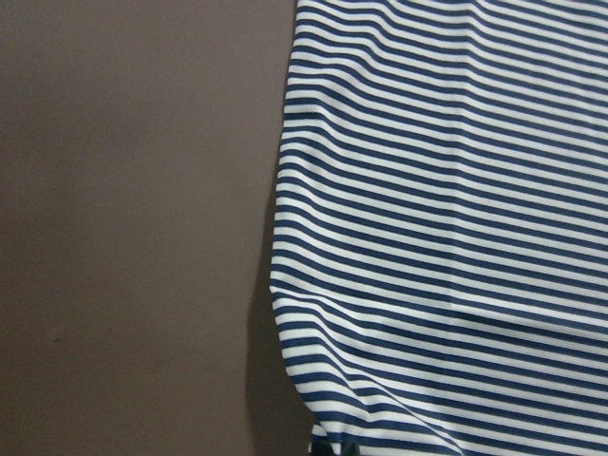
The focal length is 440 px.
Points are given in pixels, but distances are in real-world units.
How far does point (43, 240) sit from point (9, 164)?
0.124 feet

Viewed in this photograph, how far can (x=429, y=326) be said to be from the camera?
0.647 ft

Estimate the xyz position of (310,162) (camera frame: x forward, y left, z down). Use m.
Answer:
(0.205, -0.003, -0.031)

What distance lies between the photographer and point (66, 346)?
186mm

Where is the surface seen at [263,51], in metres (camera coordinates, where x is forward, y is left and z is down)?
(0.211, 0.020, -0.085)

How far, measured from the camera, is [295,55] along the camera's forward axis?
214mm

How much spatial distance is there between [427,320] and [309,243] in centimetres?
6.3

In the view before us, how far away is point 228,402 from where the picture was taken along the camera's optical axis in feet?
0.619

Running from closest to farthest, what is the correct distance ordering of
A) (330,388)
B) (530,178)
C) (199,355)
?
(330,388), (199,355), (530,178)

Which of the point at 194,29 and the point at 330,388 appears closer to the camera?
the point at 330,388

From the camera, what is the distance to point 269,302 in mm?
196

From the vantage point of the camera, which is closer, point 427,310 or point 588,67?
point 427,310

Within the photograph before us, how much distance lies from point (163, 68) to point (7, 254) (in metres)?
0.107

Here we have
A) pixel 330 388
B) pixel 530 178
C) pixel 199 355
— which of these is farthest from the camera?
pixel 530 178

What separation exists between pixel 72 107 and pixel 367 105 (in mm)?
137

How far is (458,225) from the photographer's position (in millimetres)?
207

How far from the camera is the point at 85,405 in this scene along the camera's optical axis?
0.604 ft

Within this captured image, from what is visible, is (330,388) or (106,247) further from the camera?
(106,247)

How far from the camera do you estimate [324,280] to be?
0.197 m

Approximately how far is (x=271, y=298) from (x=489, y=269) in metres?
0.102

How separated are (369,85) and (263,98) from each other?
5.3 centimetres

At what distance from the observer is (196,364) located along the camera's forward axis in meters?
0.190

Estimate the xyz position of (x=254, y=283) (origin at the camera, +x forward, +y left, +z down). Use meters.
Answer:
(0.196, 0.022, 0.024)
